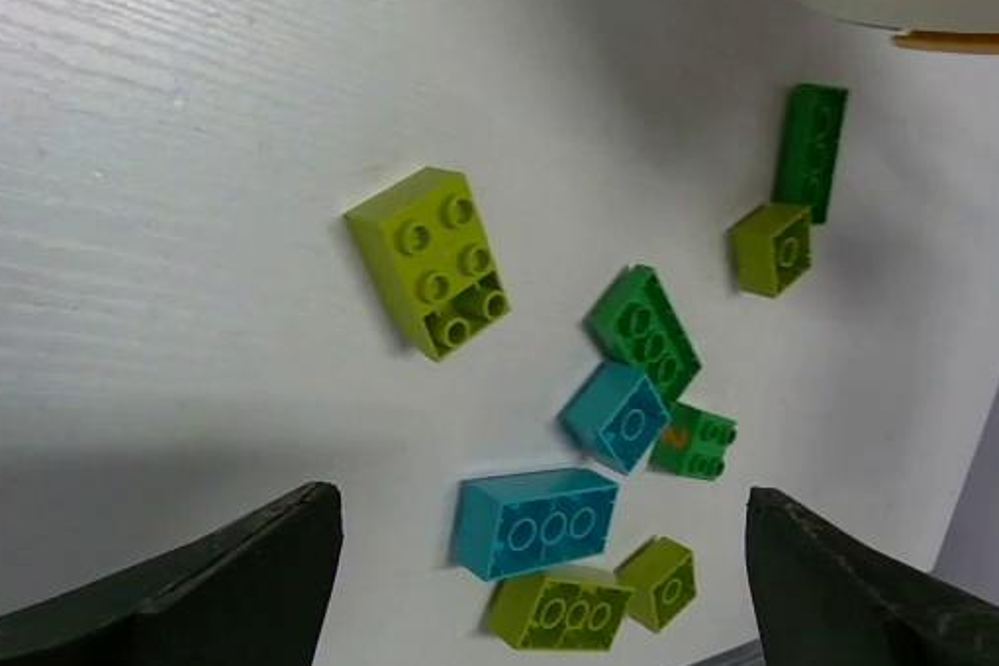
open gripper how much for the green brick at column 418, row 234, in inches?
around 1.4 inches
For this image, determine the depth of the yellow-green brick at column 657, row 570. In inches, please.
around 14.3 inches
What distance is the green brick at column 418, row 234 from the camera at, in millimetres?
around 215 millimetres
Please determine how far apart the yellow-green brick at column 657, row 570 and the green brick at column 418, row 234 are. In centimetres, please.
around 21.1 centimetres
